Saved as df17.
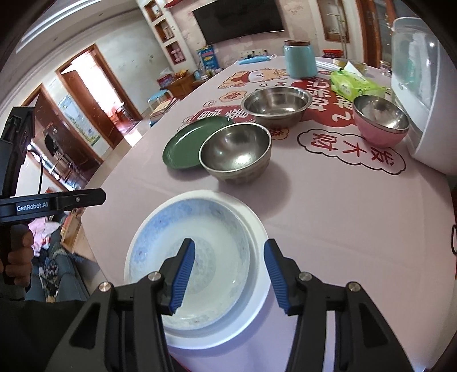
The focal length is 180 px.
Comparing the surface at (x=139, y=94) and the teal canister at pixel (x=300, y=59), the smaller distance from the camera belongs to the teal canister at pixel (x=300, y=59).
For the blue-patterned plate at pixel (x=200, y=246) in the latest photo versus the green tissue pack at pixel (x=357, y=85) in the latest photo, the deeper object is the green tissue pack.
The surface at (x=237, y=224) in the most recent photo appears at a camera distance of 20 cm.
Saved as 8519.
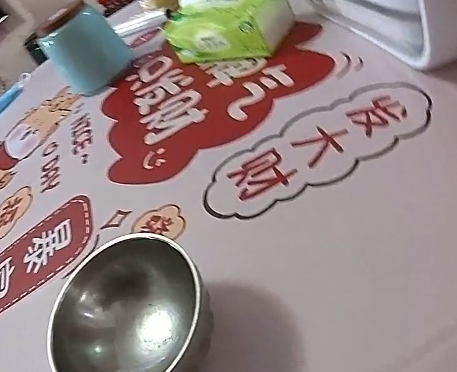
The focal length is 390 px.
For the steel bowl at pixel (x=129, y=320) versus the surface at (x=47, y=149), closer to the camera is the steel bowl at pixel (x=129, y=320).
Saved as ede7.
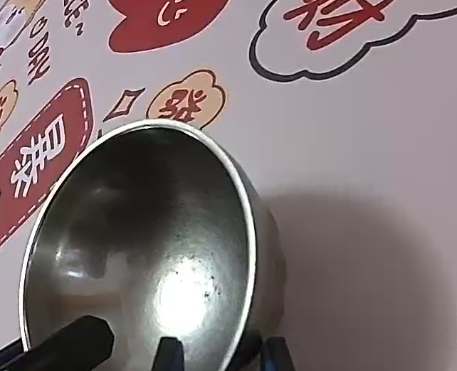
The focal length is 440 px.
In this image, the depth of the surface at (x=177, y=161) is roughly 16 cm.
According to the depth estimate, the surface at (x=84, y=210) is 17 cm from the camera.
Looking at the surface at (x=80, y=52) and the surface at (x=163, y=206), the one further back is the surface at (x=80, y=52).
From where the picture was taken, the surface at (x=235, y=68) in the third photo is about 23 cm away.
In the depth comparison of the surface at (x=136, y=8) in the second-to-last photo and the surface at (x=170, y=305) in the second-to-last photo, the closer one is the surface at (x=170, y=305) in the second-to-last photo.
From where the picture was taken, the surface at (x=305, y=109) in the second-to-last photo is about 34 cm away.
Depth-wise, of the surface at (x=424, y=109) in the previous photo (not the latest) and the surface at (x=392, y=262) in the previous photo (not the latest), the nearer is the surface at (x=392, y=262) in the previous photo (not the latest).
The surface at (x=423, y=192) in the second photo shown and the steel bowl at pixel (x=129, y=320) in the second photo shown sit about 22 cm from each other.
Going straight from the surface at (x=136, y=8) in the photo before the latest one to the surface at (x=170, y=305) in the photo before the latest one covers 75 cm.
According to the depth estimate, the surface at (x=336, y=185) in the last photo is 17 cm from the camera.
